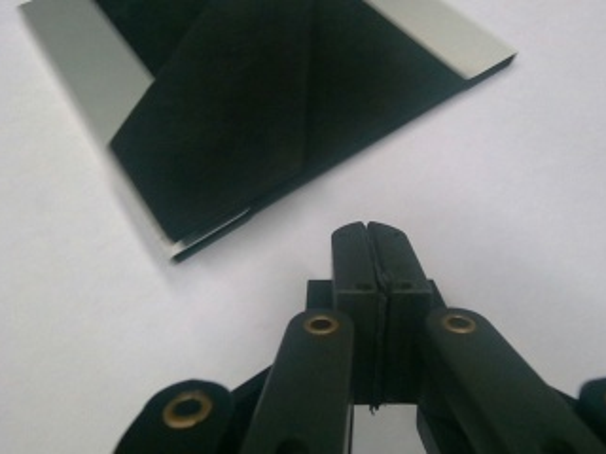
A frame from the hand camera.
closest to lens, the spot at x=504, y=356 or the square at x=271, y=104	The spot at x=504, y=356.
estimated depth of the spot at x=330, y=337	6.5 cm.
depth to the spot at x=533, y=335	11.7 cm.
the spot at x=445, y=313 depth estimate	7.0 cm.
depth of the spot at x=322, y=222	13.9 cm.
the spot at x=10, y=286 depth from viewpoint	13.4 cm.
